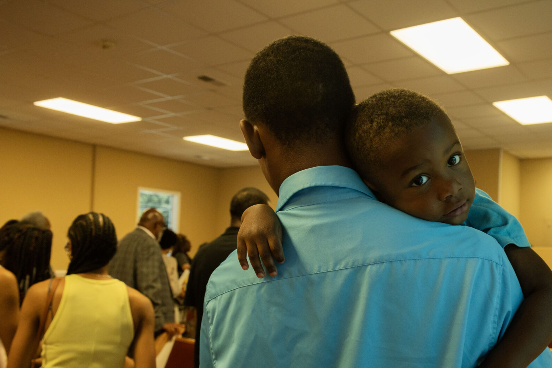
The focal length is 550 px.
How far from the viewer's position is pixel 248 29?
4.62m

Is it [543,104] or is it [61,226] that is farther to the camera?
[61,226]

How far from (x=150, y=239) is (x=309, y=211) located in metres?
3.78

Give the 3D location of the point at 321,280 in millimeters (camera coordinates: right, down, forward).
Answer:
(58, 122, 681)

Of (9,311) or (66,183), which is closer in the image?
(9,311)

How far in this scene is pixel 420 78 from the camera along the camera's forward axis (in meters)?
5.69

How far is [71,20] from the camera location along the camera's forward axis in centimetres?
465

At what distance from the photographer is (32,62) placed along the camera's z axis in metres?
5.76

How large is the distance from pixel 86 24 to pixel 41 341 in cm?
342

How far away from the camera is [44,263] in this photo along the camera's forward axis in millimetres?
2516

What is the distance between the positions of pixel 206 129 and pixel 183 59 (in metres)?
3.19

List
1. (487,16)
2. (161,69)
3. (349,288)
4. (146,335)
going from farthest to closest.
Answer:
(161,69)
(487,16)
(146,335)
(349,288)

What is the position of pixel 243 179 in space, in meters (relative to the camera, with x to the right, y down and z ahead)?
(-0.71, -0.09, 12.42)

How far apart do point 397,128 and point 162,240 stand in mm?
5390

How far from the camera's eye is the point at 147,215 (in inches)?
182

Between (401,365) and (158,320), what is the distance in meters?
3.97

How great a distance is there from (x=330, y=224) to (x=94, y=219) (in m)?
1.54

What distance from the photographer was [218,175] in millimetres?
12969

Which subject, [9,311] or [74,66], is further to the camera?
[74,66]

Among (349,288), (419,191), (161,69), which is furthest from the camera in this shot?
(161,69)

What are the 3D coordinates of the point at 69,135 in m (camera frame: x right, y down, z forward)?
(-3.49, -0.81, 9.61)

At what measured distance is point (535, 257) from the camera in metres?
0.78

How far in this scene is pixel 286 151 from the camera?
79 centimetres
